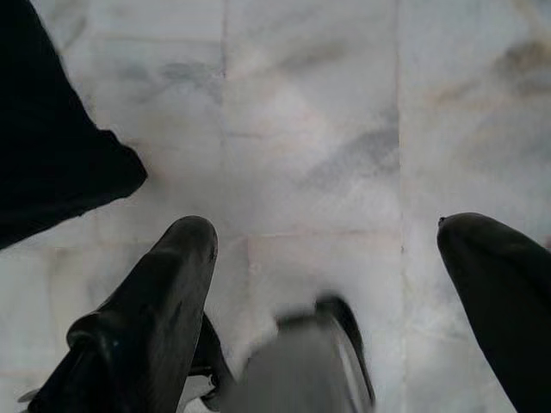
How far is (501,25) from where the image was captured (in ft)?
2.03

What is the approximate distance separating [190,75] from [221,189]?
0.799 feet

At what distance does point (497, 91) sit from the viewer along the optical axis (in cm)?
61.6

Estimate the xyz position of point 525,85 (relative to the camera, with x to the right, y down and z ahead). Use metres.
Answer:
(0.442, -0.206, 0.611)

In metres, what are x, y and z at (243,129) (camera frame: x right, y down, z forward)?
(-0.063, -0.142, 0.677)

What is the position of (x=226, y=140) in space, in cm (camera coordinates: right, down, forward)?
(-9.5, -12.1, 68.1)

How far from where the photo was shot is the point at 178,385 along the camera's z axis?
0.278 feet

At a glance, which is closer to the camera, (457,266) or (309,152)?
(457,266)

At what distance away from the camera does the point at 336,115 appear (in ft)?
2.13

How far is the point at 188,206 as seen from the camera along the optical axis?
684mm

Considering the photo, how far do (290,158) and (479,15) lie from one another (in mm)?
427

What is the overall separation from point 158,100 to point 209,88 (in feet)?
0.36

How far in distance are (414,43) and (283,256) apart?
0.46 meters

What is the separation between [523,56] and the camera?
24.13 inches

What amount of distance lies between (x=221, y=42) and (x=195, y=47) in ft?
0.18

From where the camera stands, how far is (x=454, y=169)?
614 millimetres

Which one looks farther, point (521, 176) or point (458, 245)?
point (521, 176)

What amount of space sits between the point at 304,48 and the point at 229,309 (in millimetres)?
519

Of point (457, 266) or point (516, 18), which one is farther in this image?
point (516, 18)

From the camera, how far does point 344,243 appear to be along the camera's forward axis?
0.63 metres

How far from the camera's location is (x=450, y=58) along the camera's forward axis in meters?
0.63
